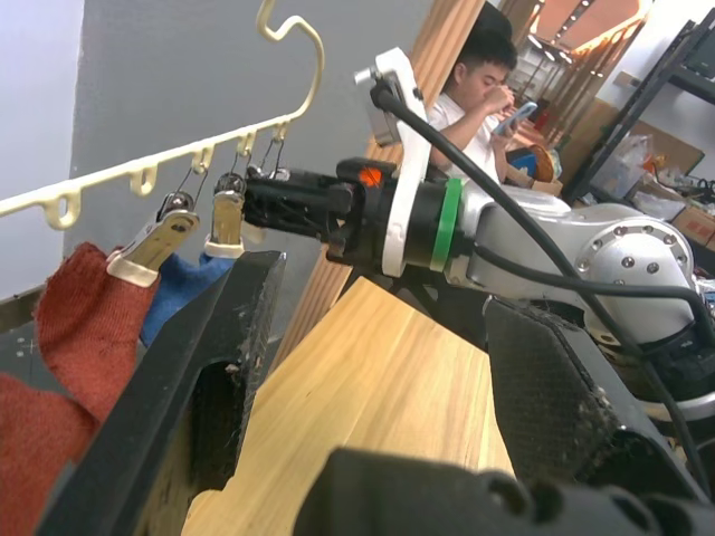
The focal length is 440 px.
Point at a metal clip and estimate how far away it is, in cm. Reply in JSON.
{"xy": [225, 245], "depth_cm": 22.8}
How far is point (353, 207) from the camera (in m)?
0.223
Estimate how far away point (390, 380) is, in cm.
54.3
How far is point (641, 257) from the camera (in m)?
0.203
